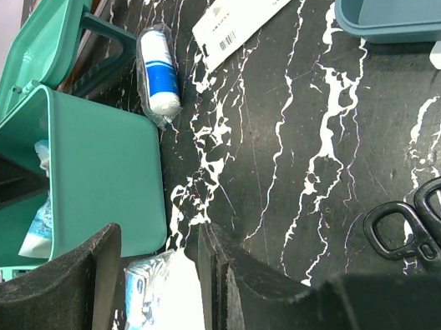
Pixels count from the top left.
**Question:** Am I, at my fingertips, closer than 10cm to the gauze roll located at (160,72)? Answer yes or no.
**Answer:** no

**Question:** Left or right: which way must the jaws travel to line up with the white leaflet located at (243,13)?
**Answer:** right

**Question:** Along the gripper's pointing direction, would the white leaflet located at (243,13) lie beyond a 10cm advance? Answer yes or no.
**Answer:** yes

